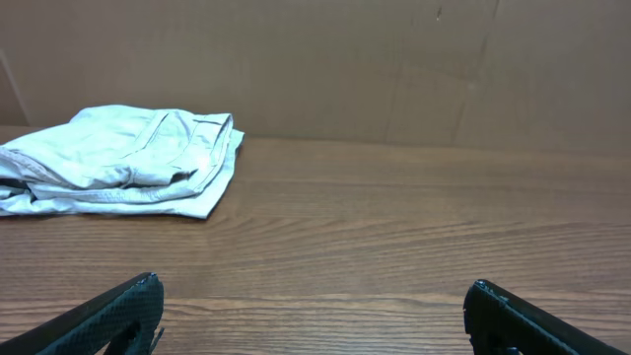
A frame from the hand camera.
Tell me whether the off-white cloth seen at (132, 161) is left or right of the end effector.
Left.

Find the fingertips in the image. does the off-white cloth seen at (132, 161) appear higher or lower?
Higher.

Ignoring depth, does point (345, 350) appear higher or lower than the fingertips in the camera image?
Lower.

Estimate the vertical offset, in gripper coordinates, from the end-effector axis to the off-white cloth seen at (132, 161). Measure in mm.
Down by 88 millimetres.

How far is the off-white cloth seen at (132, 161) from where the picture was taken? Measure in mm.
410 millimetres.

